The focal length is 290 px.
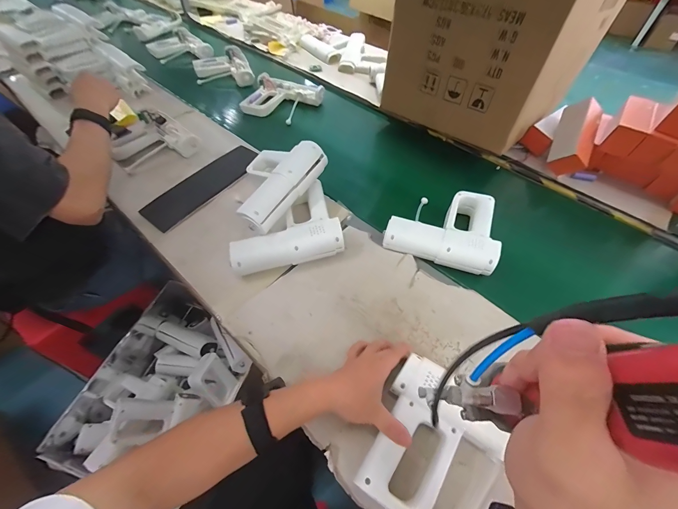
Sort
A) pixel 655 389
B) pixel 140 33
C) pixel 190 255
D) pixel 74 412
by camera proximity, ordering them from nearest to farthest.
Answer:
pixel 655 389 < pixel 190 255 < pixel 74 412 < pixel 140 33

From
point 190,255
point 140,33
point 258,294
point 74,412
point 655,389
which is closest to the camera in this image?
point 655,389

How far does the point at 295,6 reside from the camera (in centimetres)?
207.7

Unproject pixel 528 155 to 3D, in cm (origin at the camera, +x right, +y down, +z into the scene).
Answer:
(49.3, -25.7, 76.6)

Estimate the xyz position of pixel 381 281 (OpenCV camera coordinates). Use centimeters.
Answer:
(7.9, 5.0, 54.3)

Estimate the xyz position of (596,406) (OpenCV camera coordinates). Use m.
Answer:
(0.095, 0.056, 0.109)

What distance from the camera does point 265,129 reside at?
97.4 cm

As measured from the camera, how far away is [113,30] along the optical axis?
4.359 feet

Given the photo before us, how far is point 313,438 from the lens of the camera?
1.344 ft

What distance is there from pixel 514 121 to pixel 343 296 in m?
0.537

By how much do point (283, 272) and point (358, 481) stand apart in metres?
0.343

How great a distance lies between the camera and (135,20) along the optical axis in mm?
1402

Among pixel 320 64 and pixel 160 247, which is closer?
pixel 160 247

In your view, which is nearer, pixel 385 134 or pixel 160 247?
pixel 160 247

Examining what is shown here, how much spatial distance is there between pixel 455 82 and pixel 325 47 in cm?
67.5

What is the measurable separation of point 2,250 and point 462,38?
3.445 ft

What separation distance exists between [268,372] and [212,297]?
0.179m

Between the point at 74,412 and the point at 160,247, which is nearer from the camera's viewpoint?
the point at 160,247

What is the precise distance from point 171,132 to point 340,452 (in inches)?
33.59

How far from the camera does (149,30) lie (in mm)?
1273

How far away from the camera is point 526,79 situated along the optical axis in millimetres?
587

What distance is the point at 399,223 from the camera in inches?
22.13

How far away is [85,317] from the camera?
0.806m
